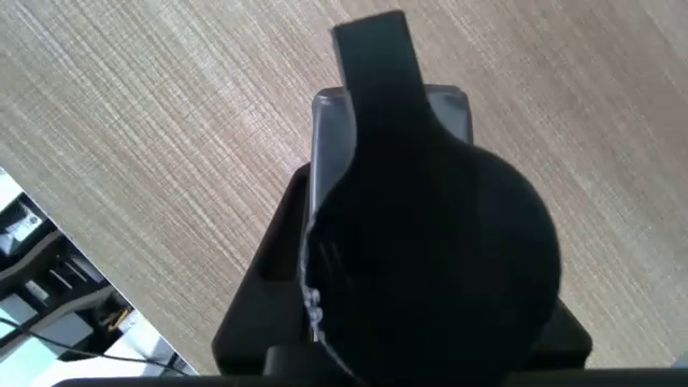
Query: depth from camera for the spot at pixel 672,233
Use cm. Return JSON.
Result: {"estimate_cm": 20.3}
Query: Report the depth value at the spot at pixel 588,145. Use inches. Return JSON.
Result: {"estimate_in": 7.7}
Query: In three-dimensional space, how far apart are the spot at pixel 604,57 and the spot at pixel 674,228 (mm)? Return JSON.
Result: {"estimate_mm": 107}
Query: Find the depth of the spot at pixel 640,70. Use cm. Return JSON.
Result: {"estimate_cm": 20.4}
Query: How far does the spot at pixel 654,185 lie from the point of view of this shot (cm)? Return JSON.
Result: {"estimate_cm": 20.2}
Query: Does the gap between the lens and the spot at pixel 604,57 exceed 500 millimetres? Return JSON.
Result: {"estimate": false}
